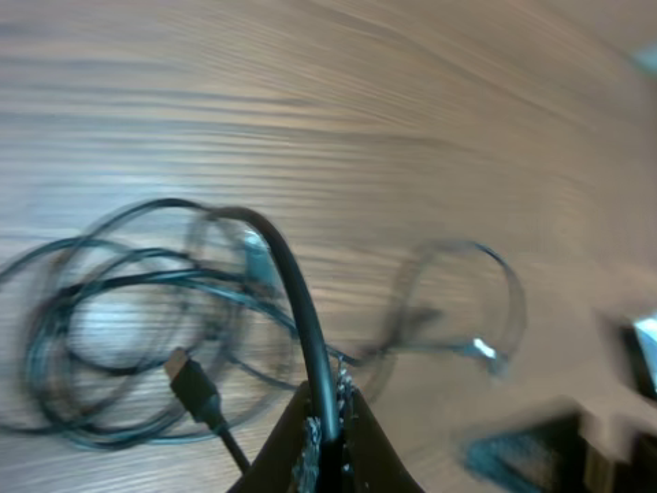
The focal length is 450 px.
point <398, 299> observed depth: 39.4 centimetres
nearer the camera, point <88, 378> or point <416, 191>: Point <88, 378>
Euclidean point <481, 215>–point <631, 248>: 37.5 centimetres
distance camera to point <107, 256>: 26.6 centimetres
point <481, 215> distance to camera: 47.6 centimetres
distance from point <88, 378> to point <398, 299>: 24.6 centimetres
relative depth point <631, 248> wrt point <237, 341>: 37.8 centimetres
